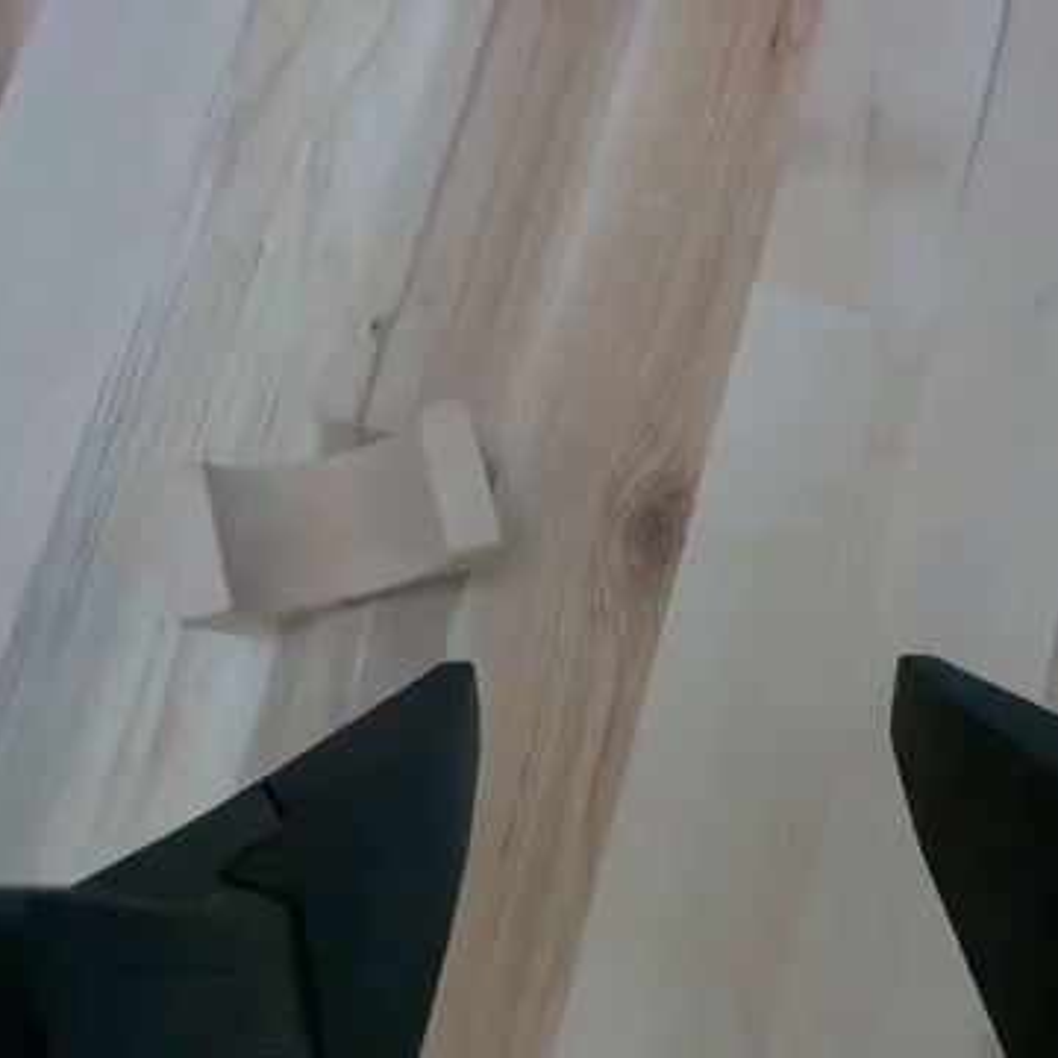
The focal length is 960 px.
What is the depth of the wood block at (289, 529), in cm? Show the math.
Physical size ~ 6.3 cm
Edges: (161, 561), (486, 480)
Size in the image = sqrt((486 - 161)**2 + (561 - 480)**2) = 335 px
Distance = focal length * physical size / size in the image = 960 * 6.3 / 335 = 18.1 cm
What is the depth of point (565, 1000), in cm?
19.5
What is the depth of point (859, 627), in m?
0.212
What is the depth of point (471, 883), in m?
0.197
